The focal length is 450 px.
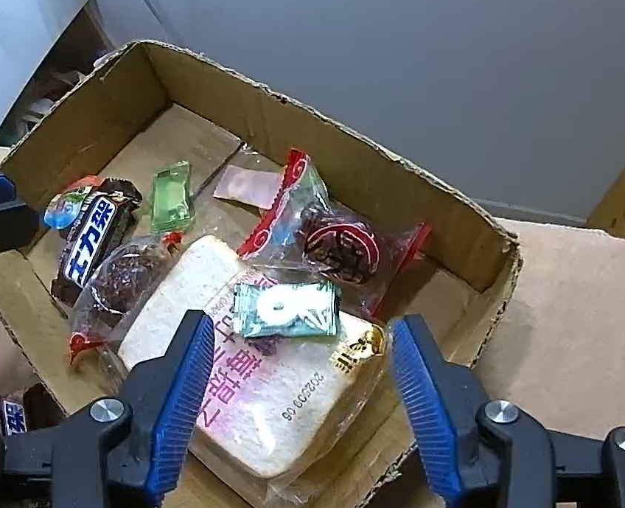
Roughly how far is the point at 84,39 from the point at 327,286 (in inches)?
30.92

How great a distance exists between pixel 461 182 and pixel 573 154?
0.248 metres

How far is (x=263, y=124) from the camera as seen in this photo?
24.3 cm

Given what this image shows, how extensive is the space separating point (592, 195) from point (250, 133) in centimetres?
81.3

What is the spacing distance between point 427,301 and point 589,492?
0.156m

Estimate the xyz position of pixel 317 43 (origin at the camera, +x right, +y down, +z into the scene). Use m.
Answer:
(0.009, -0.320, 0.644)

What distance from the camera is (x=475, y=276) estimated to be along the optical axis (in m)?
0.210

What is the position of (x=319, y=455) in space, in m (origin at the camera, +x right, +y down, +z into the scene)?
(0.003, 0.083, 0.174)

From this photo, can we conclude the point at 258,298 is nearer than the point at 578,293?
Yes

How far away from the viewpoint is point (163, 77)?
274 mm

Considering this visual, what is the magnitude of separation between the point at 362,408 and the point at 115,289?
0.416 feet

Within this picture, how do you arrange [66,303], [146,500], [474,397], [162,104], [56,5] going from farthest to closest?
[56,5] → [162,104] → [66,303] → [474,397] → [146,500]

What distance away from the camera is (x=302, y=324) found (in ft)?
0.609

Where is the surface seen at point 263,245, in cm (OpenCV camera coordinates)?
(-2.2, -0.4, 20.4)

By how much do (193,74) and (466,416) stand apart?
0.237 meters

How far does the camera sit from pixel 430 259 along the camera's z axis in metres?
0.227

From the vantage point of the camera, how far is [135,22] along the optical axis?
0.674 meters

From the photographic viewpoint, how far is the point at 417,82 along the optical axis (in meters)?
0.664

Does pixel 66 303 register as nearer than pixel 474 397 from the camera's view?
No

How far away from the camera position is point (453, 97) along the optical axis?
0.673 m

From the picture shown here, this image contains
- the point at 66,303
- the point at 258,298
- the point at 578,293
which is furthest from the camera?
the point at 66,303

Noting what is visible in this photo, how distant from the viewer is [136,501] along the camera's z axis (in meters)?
0.067

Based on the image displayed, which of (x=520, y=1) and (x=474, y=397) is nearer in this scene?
(x=474, y=397)
